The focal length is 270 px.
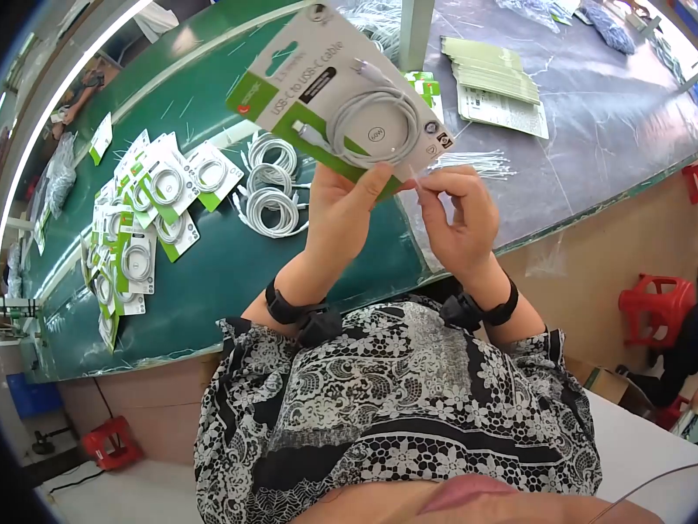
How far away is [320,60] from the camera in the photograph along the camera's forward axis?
145 mm

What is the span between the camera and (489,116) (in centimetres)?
40.5

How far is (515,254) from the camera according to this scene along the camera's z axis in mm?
1062

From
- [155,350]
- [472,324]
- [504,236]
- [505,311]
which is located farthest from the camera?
[155,350]

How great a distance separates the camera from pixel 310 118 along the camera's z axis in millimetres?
180

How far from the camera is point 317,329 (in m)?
0.292

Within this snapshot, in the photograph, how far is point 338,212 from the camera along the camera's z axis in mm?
231

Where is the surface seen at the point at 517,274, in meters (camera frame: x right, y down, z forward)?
(0.805, 0.064, 1.101)

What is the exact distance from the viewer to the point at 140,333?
51.9cm

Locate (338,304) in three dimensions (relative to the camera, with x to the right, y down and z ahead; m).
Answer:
(-0.019, 0.073, 0.455)

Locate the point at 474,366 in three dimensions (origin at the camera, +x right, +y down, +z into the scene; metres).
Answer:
(0.118, 0.101, 0.223)

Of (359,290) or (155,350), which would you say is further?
(155,350)

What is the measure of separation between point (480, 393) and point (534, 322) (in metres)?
0.171

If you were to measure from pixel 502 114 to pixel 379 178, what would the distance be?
0.391 meters

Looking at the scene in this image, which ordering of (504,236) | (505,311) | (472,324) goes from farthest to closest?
1. (504,236)
2. (472,324)
3. (505,311)

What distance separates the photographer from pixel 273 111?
16.9cm

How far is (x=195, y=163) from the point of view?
20.04 inches

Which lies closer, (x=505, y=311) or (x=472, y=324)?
(x=505, y=311)

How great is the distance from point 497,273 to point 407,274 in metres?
0.184

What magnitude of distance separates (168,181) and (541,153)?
2.586 ft

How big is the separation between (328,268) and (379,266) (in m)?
0.204

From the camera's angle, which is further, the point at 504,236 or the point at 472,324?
the point at 504,236

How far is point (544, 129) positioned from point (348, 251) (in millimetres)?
492
